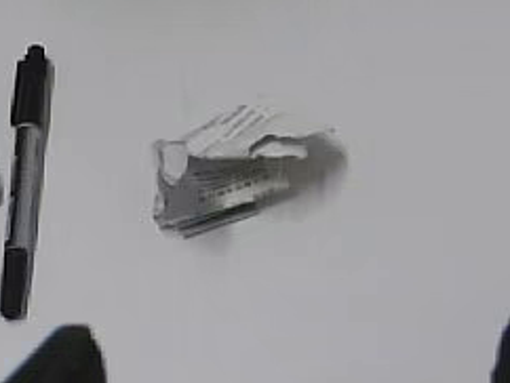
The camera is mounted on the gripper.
**Question:** Looking at this photo, what's the depth of the small white waste paper? Tell me briefly.
**Answer:** The small white waste paper sits about 41 centimetres away.

**Question:** How wide does the small white waste paper measure? Tell me briefly.
**Answer:** Around 4 centimetres across.

**Question:** So how long's the small white waste paper? Tell me briefly.
**Answer:** That's around 7 centimetres.

**Question:** Find the depth of the pen at x=34, y=81. Tell me briefly.
**Answer:** 45 centimetres from the camera.

